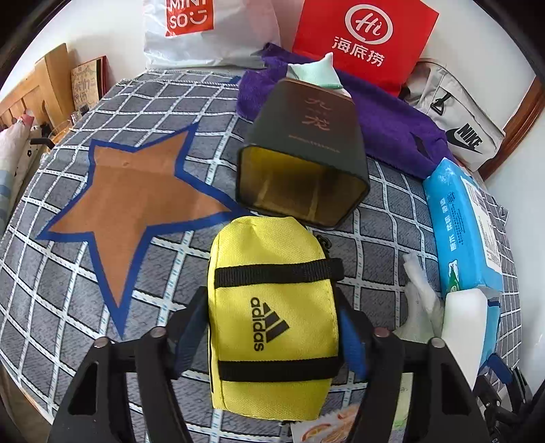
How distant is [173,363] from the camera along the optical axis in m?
0.060

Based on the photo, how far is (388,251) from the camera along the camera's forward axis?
163 millimetres

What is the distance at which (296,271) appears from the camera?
0.102m

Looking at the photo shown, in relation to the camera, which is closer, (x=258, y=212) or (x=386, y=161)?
(x=258, y=212)

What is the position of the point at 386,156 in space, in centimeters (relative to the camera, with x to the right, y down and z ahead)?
(13.7, -9.4, 20.6)

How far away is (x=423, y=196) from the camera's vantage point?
213 mm

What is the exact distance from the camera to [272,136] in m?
0.108

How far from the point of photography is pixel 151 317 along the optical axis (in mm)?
109

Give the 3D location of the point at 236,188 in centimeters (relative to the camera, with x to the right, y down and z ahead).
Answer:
(-2.3, -3.3, 14.2)

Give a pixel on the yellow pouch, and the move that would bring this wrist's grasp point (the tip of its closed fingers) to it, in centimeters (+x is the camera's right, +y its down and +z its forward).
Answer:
(272, 317), offset (0.2, 0.2, -3.9)

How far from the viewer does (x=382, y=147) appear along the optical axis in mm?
197

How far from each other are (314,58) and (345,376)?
1.479 feet

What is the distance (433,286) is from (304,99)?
20.8 cm

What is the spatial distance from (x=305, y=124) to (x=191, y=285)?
0.124 metres

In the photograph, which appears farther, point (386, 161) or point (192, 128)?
point (386, 161)

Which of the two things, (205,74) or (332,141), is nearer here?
(332,141)

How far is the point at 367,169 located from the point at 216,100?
0.205 metres

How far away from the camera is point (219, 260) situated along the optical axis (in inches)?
4.15
